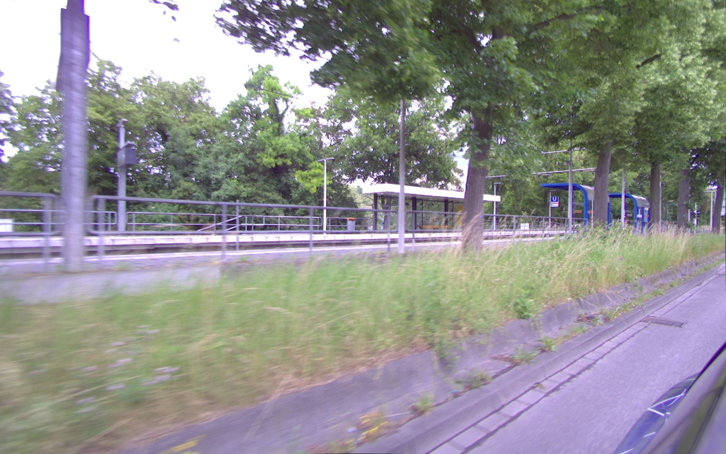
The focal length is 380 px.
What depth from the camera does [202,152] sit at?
86.3 feet

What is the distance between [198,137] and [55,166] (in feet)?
29.9

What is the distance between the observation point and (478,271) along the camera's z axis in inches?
229

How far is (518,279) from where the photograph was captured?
5663 mm

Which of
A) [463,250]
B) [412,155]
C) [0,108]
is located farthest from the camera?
[412,155]

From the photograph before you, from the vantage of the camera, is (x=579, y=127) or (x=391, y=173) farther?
(x=391, y=173)

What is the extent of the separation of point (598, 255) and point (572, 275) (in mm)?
1895

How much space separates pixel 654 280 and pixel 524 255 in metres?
4.08

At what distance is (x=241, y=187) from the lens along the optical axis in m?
22.2

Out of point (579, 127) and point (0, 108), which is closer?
point (579, 127)

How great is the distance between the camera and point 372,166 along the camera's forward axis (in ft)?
86.2

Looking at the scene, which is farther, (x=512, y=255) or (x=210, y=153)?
(x=210, y=153)

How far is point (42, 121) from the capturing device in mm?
26115

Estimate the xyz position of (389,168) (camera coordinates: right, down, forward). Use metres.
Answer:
(2.36, -3.89, 28.29)

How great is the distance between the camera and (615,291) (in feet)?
22.5

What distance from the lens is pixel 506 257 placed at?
6.73m

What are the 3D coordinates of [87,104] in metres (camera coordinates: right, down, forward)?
(-3.29, -1.38, 4.57)

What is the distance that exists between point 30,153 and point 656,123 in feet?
97.0

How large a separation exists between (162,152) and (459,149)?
22135mm

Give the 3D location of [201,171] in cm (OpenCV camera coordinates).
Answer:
(-957, -298, 2300)

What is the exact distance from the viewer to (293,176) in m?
24.1

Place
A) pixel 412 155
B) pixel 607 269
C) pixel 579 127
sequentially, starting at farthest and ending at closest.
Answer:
pixel 412 155 > pixel 579 127 > pixel 607 269

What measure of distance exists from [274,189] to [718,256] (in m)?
22.6
